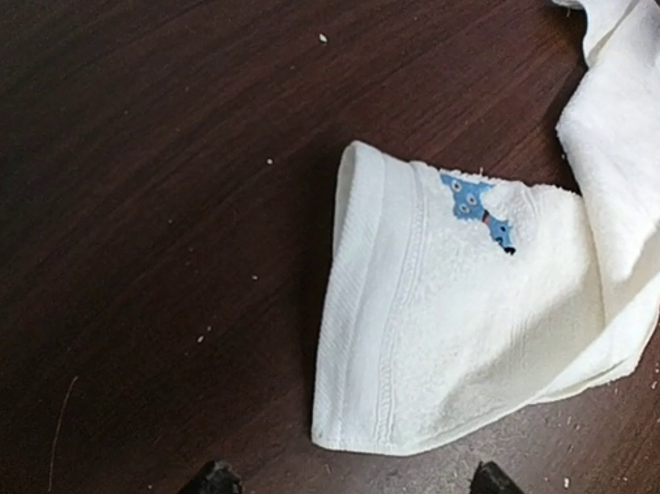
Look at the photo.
Query: Measured horizontally, which side edge of the photo is a longer distance from the towel near (487, 297): right or left? Format: JSON
Result: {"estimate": "left"}
Query: In the camera view, which side of the blue embroidered dog near (470, 207), left or right, faces away from the gripper? Format: JSON
Result: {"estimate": "right"}
Query: If the robot kept only the left half of the image, would the blue embroidered dog near (470, 207) still be visible? Format: JSON
Result: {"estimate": "no"}
